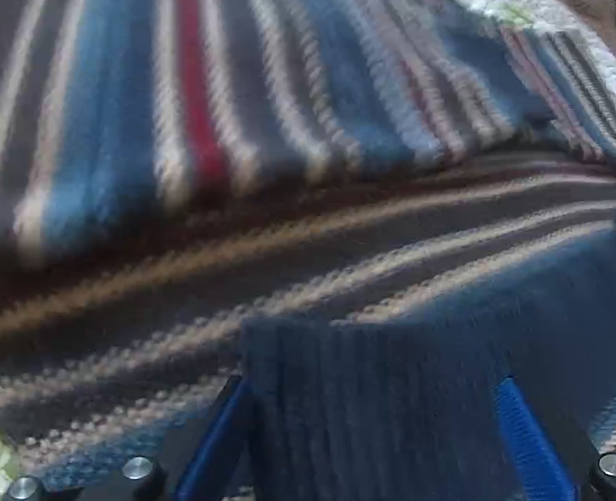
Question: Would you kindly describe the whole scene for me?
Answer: A striped knit item in blue, brown, cream and red fills most of the view, with one part folded over another and a dark blue ribbed section near the bottom. Gripper fingers with blue parts and metal screws reach in from the lower edge, and a bit of pale patterned surface shows at the top right.

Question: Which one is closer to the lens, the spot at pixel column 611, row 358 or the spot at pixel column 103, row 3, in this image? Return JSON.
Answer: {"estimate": "spot at pixel column 103, row 3"}

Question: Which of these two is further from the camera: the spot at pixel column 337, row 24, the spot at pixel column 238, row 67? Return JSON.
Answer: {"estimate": "spot at pixel column 337, row 24"}

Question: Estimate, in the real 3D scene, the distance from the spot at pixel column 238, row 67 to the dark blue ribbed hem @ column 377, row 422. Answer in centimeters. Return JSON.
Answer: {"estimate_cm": 14.8}

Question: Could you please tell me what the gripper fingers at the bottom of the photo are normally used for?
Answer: Grasping and holding objects

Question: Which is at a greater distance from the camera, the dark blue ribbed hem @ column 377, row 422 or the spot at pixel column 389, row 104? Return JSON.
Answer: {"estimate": "spot at pixel column 389, row 104"}

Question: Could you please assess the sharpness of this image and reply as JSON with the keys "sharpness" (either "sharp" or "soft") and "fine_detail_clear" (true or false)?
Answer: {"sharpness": "soft", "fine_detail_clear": false}

